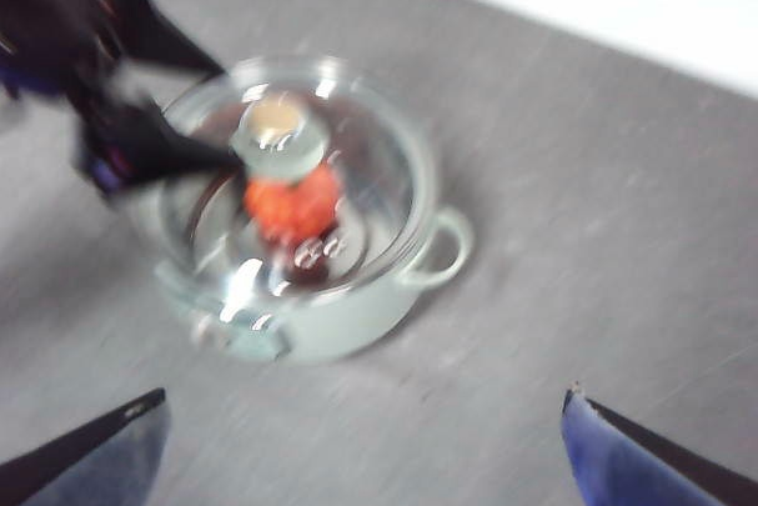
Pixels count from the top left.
By how much, and which way, is the pumpkin at pixel (294, 206) off to the side of the gripper? Give it in centimetres. -> left: 6.0cm
How much more forward travel do the fingers need to be level with the pumpkin at pixel (294, 206)? Give it in centimetres. -> 33.9cm
